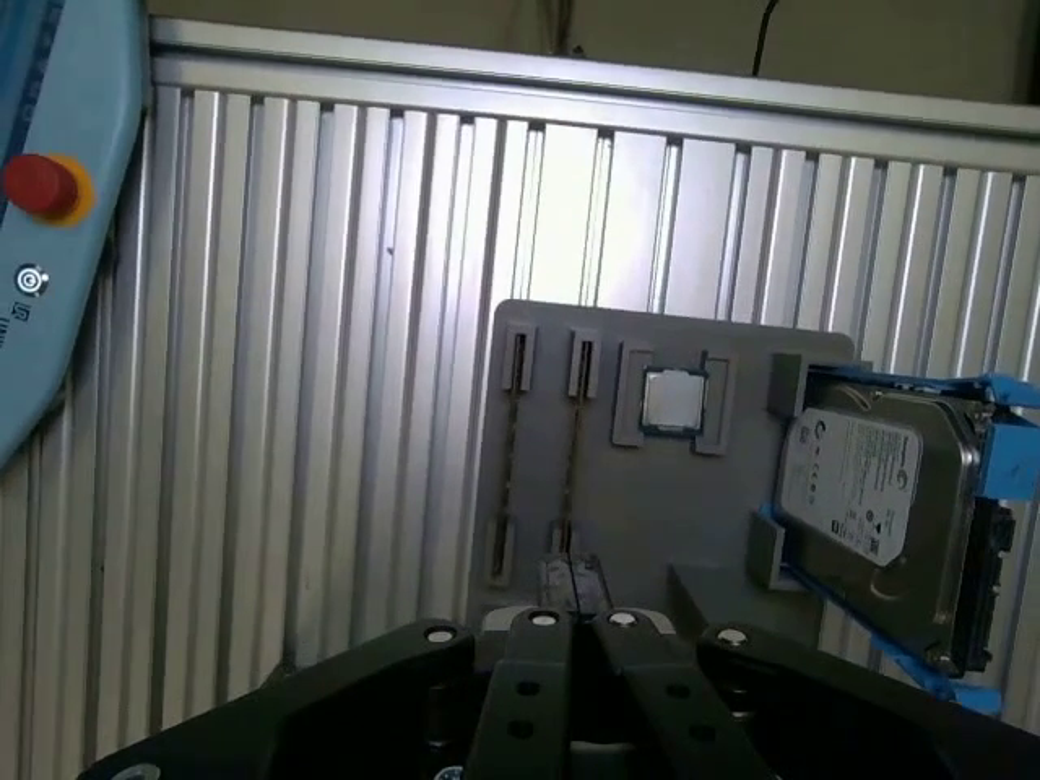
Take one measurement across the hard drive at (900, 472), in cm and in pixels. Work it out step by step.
Actual size ~ 10.3 cm
Edge pixels: (876, 631), (914, 385)
Size in pixels = sqrt((914 - 876)**2 + (631 - 385)**2) = 249 px
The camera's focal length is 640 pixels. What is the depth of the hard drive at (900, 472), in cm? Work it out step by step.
Distance from the camera = focal length * actual size / size in pixels = 640 * 10.3 / 249 = 26.5 cm
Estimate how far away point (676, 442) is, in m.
0.367
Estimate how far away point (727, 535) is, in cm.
37.2
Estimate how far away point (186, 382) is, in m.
0.374
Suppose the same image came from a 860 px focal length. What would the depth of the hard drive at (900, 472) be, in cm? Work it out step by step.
Distance from the camera = focal length * actual size / size in pixels = 860 * 10.3 / 249 = 35.6 cm
